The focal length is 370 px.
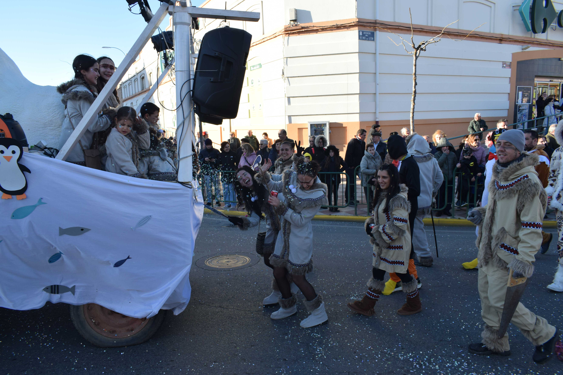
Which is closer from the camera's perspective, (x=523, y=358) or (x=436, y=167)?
(x=523, y=358)

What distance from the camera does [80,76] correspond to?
3.87 metres

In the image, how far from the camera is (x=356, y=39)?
13320 millimetres

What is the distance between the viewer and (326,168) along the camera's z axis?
9.04 metres

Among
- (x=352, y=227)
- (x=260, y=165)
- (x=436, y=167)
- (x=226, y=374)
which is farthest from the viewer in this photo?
(x=352, y=227)

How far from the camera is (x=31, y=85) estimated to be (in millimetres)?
3752

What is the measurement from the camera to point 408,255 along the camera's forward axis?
3.72 meters

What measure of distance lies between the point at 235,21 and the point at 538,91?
1537 centimetres

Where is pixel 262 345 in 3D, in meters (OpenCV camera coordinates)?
(-0.18, 1.45, 3.38)

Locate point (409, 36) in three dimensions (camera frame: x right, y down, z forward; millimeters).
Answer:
(4949, -5835, 14219)

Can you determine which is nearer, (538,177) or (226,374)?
(226,374)

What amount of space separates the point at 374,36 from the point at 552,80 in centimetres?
1103

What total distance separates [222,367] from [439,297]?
8.75 ft

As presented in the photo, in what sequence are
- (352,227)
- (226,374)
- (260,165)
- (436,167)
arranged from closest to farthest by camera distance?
(226,374) < (260,165) < (436,167) < (352,227)

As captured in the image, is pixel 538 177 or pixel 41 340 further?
pixel 538 177

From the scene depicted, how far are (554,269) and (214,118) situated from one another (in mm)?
4990

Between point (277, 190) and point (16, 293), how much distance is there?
8.04 feet

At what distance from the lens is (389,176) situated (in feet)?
12.3

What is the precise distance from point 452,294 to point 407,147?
2066 mm

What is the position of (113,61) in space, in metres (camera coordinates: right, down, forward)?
(-1.96, -1.47, 4.29)

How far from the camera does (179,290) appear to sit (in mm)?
3271

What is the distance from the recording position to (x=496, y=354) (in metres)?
3.16

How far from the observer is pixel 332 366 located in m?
3.06
